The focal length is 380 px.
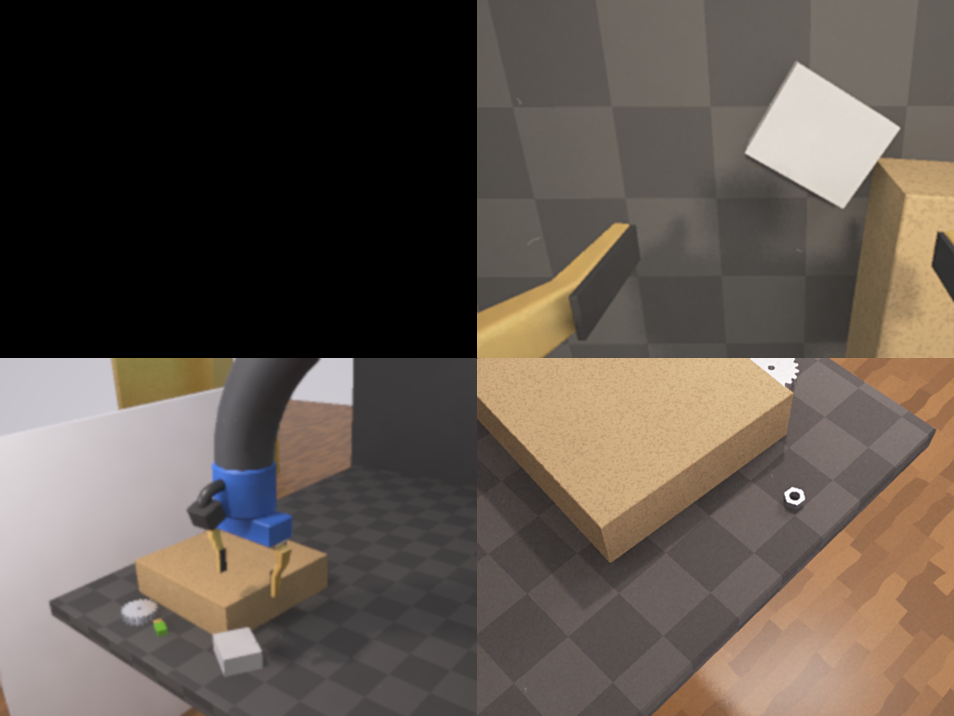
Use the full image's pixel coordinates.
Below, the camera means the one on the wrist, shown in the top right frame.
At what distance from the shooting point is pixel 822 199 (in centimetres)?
21.9

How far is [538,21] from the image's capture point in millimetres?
213

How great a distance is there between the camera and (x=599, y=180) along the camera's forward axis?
23.7 cm

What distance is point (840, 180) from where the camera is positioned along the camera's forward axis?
0.188 metres

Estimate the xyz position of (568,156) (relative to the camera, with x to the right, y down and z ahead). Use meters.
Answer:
(-0.080, -0.013, 0.235)

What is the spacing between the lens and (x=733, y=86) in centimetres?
20.6

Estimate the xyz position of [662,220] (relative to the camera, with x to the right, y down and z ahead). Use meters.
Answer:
(-0.030, 0.025, 0.240)

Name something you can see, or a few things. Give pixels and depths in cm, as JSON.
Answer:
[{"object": "block", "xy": [821, 135], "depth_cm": 18.2}]

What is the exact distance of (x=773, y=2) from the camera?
7.46 inches

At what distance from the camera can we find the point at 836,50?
191mm

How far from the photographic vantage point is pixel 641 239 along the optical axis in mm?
246
